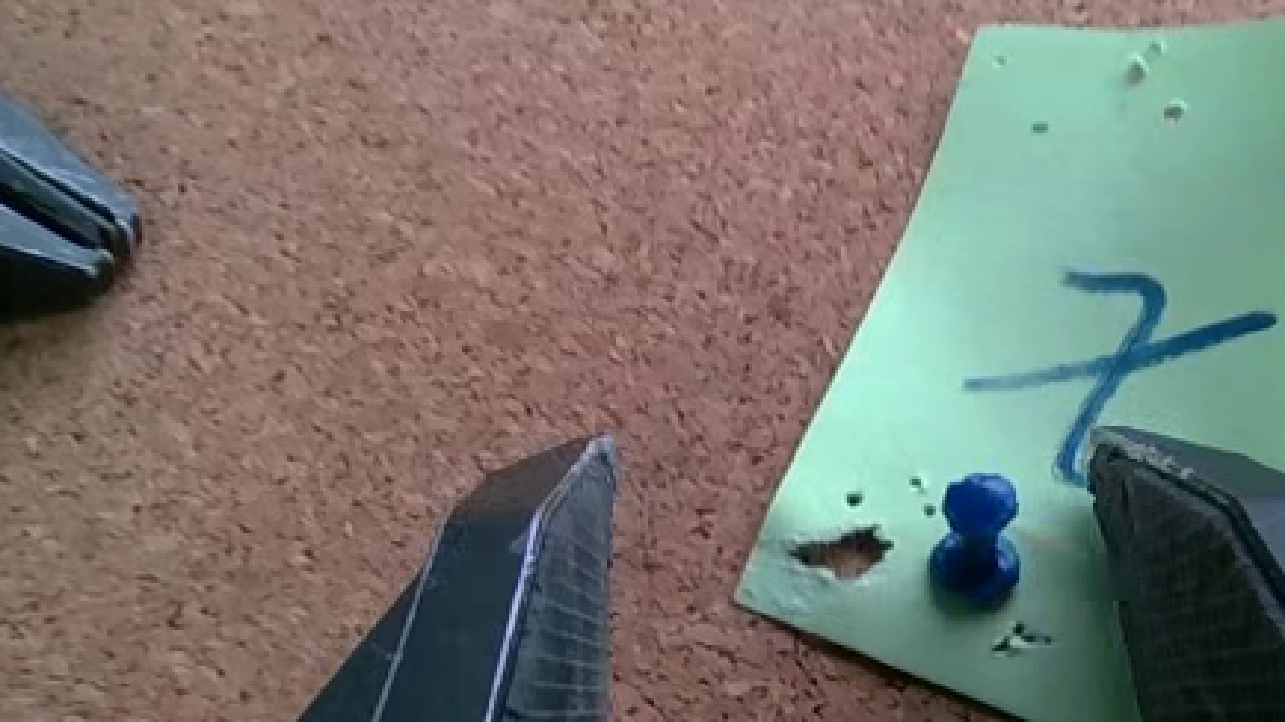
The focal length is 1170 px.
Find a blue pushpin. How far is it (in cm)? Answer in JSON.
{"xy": [975, 560], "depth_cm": 10.3}
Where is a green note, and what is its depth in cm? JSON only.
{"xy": [1165, 232], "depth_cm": 12.2}
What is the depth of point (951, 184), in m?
0.13
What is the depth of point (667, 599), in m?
0.11
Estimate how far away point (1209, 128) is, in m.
0.13
